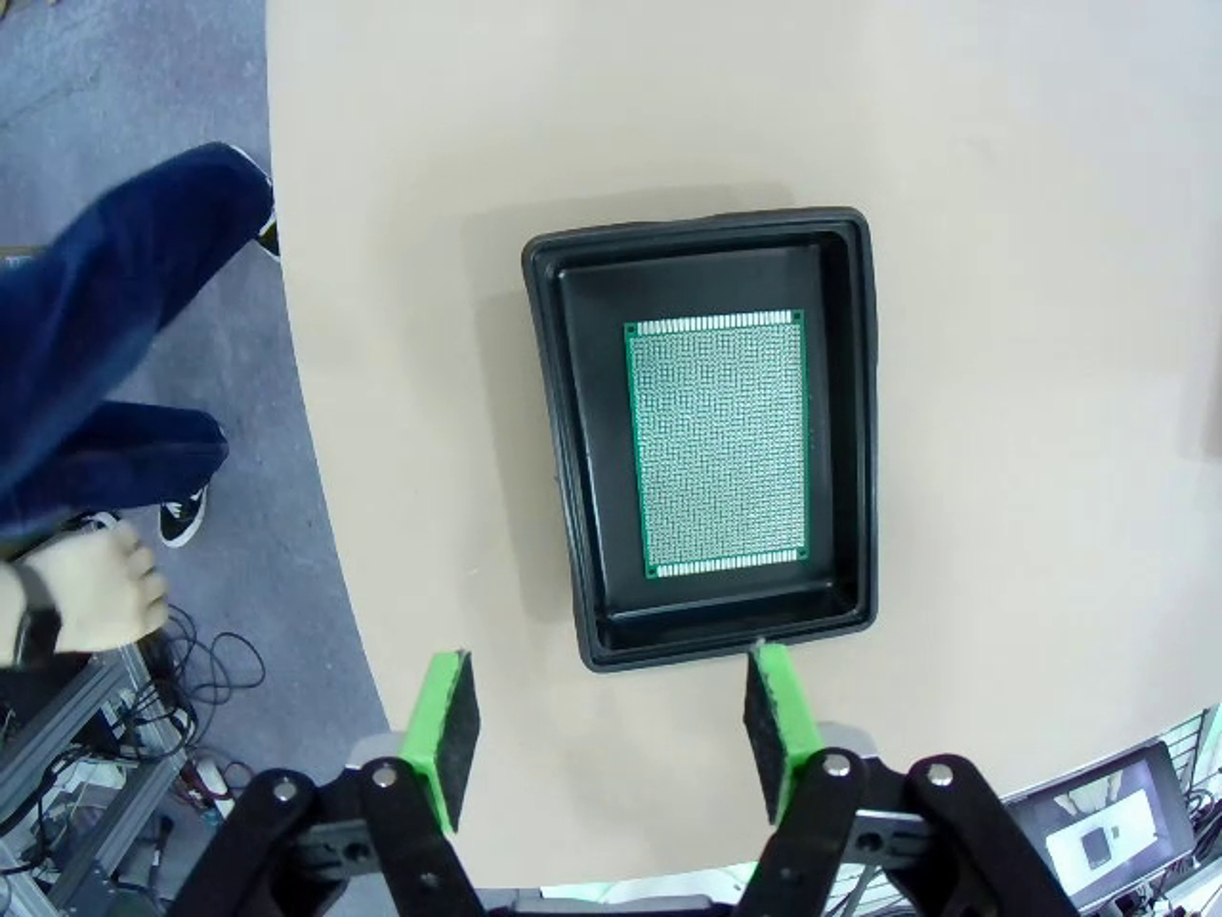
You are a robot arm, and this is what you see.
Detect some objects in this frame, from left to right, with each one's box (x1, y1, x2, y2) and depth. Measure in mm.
1. black sneaker: [65, 510, 120, 531], 1128 mm
2. black sneaker: [158, 485, 208, 548], 1159 mm
3. black plastic tray: [523, 208, 876, 671], 279 mm
4. green perforated circuit board: [624, 311, 810, 579], 298 mm
5. black monitor: [1006, 741, 1193, 909], 525 mm

